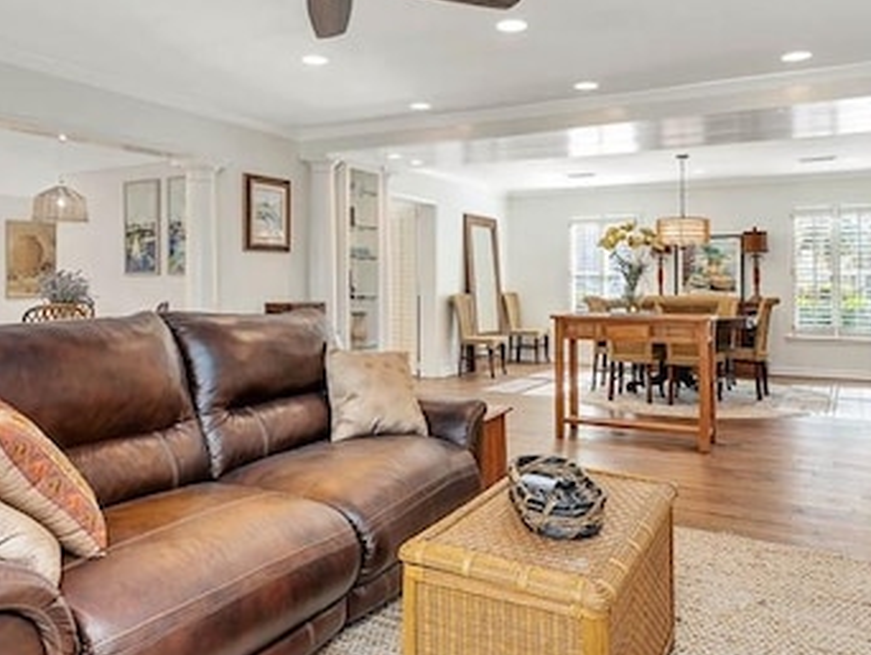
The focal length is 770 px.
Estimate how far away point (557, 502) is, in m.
1.917
